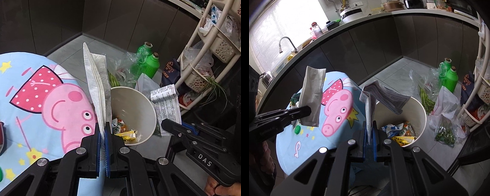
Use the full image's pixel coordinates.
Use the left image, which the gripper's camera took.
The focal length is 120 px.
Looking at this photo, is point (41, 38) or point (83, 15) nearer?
point (41, 38)

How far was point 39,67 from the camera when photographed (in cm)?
25.2

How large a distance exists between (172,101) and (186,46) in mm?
869

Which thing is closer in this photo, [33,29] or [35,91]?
[35,91]

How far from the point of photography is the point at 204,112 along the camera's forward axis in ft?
2.40

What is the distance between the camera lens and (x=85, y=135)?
0.20 m

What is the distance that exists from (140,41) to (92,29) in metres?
0.59

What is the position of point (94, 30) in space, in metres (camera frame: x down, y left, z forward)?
(-0.790, 0.278, 1.280)

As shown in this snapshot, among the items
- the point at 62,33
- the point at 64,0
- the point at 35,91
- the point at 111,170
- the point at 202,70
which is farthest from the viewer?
the point at 62,33

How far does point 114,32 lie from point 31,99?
1.24 metres

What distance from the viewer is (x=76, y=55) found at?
44.75 inches

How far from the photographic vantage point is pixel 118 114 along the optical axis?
531 mm

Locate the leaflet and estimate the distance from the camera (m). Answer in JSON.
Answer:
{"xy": [165, 105], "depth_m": 0.187}

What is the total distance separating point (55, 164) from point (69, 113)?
0.16 m

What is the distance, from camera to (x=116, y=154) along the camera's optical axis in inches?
3.05

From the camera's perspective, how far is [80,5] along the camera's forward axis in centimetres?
101.0

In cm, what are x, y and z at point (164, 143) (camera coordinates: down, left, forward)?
(34.5, -35.0, 87.6)

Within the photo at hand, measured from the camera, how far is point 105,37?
4.267 ft
